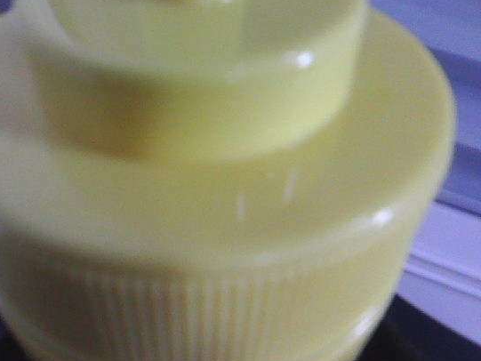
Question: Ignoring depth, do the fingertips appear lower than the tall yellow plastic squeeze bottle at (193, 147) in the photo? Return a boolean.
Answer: true

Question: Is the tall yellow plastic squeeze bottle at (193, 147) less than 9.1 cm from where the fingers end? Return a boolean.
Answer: true

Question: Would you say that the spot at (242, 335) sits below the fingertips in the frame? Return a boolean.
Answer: true

